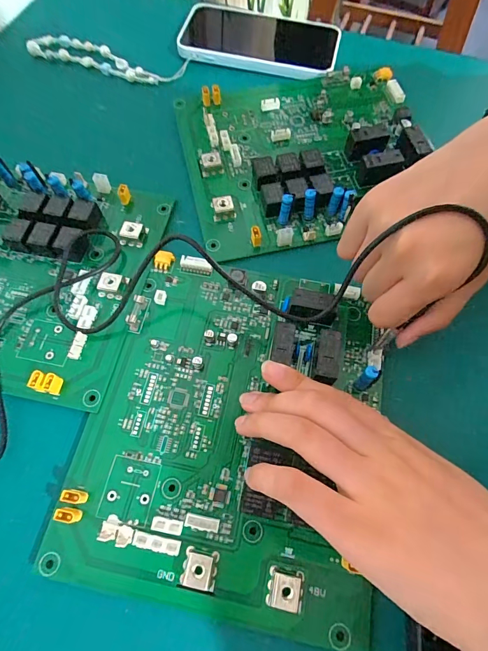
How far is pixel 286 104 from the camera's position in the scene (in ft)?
1.069

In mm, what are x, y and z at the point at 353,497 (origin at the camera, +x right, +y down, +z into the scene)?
(46, 73, 154)

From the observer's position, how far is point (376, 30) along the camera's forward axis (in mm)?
1257

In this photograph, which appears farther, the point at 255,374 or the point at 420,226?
the point at 255,374

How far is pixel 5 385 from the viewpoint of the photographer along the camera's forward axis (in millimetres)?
228

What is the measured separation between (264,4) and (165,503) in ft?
3.450

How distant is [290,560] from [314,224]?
222 millimetres

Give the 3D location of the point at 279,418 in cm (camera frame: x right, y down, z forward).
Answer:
(1.8, 4.7, 18.2)

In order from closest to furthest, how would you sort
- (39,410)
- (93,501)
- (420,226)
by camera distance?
(420,226) → (93,501) → (39,410)

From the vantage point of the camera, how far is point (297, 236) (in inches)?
11.05

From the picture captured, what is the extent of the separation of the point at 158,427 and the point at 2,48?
510mm

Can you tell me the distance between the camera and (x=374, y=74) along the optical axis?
33.8cm

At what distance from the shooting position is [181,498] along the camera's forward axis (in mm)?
204

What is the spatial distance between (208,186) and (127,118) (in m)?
0.152

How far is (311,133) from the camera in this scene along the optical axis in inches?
12.39

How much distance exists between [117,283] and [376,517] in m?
0.205

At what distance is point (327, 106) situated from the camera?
324 millimetres

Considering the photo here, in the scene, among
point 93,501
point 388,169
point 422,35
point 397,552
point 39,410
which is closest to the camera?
point 397,552

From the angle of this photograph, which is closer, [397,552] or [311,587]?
[397,552]

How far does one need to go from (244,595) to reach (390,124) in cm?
36.2

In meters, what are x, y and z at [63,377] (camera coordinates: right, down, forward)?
(-0.114, 0.033, 0.230)

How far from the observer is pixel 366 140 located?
275mm

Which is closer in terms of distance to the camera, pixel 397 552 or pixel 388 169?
pixel 397 552
